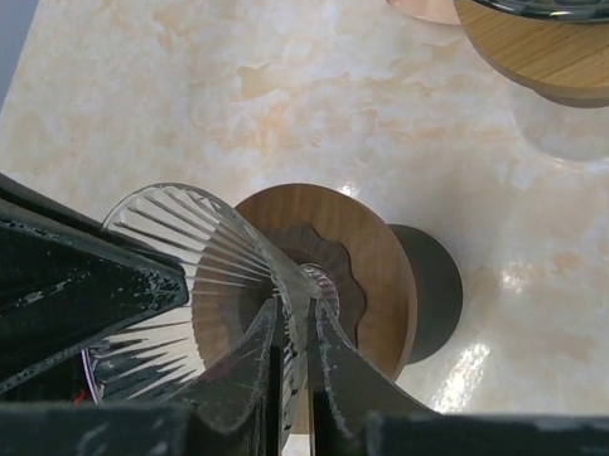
<question>Depth comparison between the surface at [241, 334] and the surface at [410, 335]: which is farther? Answer in JSON.</question>
<answer>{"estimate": "surface at [241, 334]"}</answer>
<question>Checking: how far is the surface at [91, 38] from my camera right now, in mm? Answer in JSON.</question>
<answer>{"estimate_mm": 503}</answer>
<question>From the camera's point of view, is the surface at [406, 229] more than 100 mm away? Answer in JSON.</question>
<answer>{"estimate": true}</answer>
<question>How far would I have to move to get from the surface at [406, 229] to the surface at [220, 145] in a straight line, in mm? Answer in JSON.</question>
<answer>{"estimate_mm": 176}</answer>
<question>Under 1000 mm from the camera, the surface at [48, 130]? Answer in JSON.</question>
<answer>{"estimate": true}</answer>
